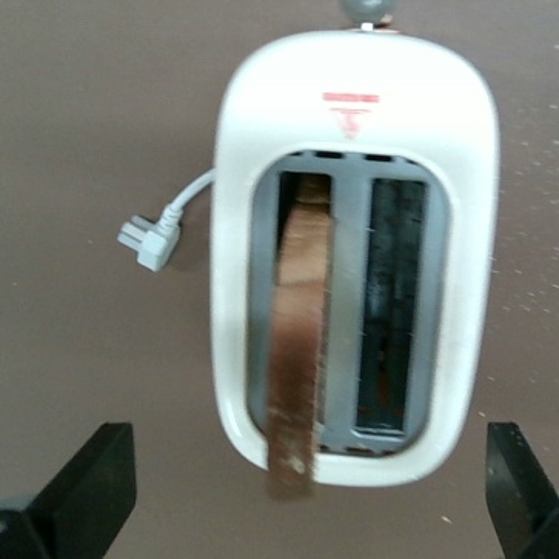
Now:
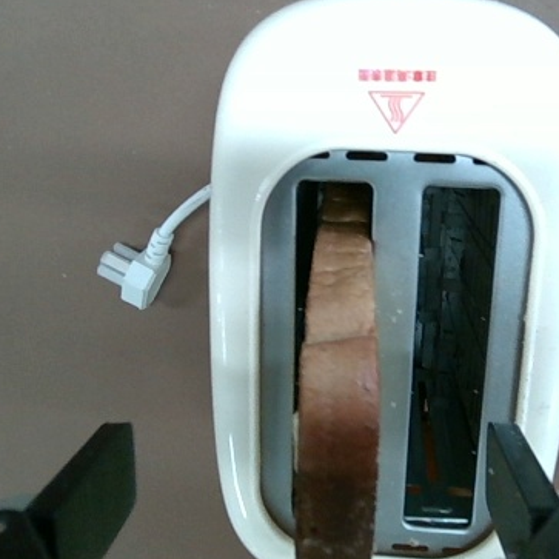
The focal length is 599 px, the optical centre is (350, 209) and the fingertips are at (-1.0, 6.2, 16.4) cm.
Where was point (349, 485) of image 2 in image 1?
[299, 373]
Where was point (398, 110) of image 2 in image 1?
[351, 122]
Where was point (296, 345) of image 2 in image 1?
[273, 291]
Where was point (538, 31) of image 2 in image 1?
[456, 68]
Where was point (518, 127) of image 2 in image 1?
[439, 137]
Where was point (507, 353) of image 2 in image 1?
[430, 304]
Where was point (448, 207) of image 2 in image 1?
[408, 194]
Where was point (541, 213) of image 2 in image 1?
[456, 201]
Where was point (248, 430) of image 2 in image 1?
[238, 356]
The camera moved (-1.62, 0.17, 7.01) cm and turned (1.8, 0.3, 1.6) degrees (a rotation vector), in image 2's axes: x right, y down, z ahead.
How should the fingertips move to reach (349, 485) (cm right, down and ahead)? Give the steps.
Same point in image 1: (299, 373)
Lens distortion: small
Corrected for the turn = (299, 373) rotated by (-1.8, -0.3, -1.6) degrees = (300, 395)
Disparity in y = 395 - 485 = -90 px
Pixels from centre = 395 - 209 = 186 px
Depth = (focal length × move down - pixels from centre × move ahead) / disparity = (599 × 0.17 - 186 × 7.01) / (-90) = (101.83 - 1303.86) / (-90) = -1202.03 / (-90) = 13.4 cm
Right of the camera = (x - centre x) × depth / focal length = (349 - 350) × 13.4 / 599 = 0.0 cm
Down from the camera = (y - centre y) × depth / focal length = (485 - 209) × 13.4 / 599 = 6.2 cm
Offset = (right, down, depth) - fingertips = (0.0, 6.2, 13.4) - (-1.0, 6.2, 16.4) = (1.0, 0.0, -3.0) cm
Between the fingers? maybe
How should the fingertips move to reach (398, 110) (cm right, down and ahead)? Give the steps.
Same point in image 1: (351, 122)
Lens distortion: small
Corrected for the turn = (351, 122) rotated by (-1.8, -0.3, -1.6) degrees = (346, 141)
Disparity in x = 346 - 398 = -52 px
Pixels from centre = 346 - 350 = -4 px
Depth = (focal length × move right - pixels from centre × move ahead) / disparity = (599 × (-1.62) - (-4) × 7.01) / (-52) = (-970.38 - (-28.04)) / (-52) = -942.34 / (-52) = 18.1 cm
Right of the camera = (x - centre x) × depth / focal length = (398 - 350) × 18.1 / 599 = 1.5 cm
Down from the camera = (y - centre y) × depth / focal length = (110 - 209) × 18.1 / 599 = -3.0 cm
Offset = (right, down, depth) - fingertips = (1.5, -3.0, 18.1) - (-1.0, 6.2, 16.4) = (2.5, -9.2, 1.7) cm
Between the fingers? no
